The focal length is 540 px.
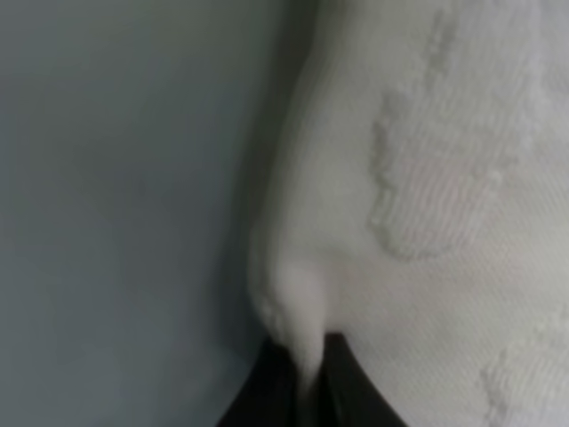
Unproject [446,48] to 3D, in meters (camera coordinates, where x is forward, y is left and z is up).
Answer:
(0.100, -0.029, 0.031)

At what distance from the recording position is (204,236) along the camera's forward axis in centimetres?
10.9

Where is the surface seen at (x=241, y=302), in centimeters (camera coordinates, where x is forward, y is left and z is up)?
(11.4, 1.0, -1.8)

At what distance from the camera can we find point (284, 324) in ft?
0.33

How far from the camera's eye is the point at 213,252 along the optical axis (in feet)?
0.36

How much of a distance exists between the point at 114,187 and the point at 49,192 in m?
0.01

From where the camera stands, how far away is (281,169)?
0.339 ft

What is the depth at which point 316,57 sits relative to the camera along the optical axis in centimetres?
10.0

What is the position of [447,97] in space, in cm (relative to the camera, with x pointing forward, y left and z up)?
(10.1, -3.0, 2.2)

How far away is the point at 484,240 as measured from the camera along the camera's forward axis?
4.31 inches

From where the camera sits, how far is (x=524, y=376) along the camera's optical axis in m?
0.12

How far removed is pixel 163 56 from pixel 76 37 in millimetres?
15

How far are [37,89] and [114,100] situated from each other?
13 mm

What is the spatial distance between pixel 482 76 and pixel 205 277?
6.6 centimetres

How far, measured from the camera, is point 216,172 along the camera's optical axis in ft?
0.34

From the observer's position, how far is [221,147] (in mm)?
104
